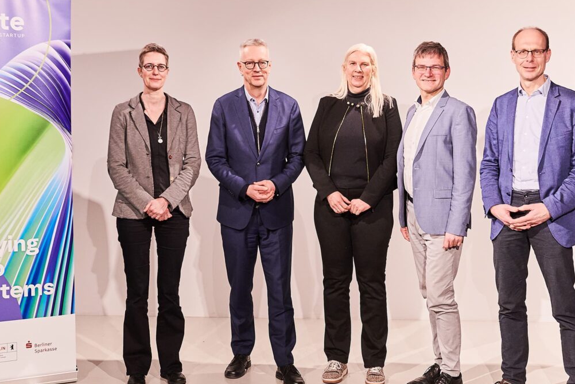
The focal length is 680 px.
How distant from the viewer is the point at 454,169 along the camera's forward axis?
3.29m

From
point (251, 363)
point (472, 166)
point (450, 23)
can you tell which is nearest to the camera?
point (472, 166)

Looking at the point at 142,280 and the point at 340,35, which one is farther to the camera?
the point at 340,35

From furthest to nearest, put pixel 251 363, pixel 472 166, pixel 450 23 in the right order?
pixel 450 23, pixel 251 363, pixel 472 166

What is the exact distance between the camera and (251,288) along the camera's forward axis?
12.1 ft

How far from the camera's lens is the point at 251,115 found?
3.58 m

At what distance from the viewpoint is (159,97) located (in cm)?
359

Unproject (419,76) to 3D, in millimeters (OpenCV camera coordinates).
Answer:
(659, -579, 3354)

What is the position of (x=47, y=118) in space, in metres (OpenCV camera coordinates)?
(-1.24, -0.38, 3.64)

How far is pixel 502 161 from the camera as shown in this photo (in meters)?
3.18

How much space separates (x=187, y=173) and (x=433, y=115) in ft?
4.20

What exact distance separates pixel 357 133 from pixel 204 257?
2.05 meters

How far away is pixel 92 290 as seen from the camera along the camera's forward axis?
203 inches

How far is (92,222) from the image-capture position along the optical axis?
202 inches

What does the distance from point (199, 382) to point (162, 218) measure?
35.7 inches

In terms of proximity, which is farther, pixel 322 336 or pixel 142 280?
pixel 322 336

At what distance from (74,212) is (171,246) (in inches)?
75.7

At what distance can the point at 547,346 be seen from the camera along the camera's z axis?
4.26 meters

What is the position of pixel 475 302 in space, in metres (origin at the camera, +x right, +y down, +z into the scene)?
(1.36, 0.80, 4.88)

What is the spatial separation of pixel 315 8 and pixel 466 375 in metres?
2.68

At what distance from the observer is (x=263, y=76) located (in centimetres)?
355

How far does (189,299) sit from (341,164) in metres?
2.12
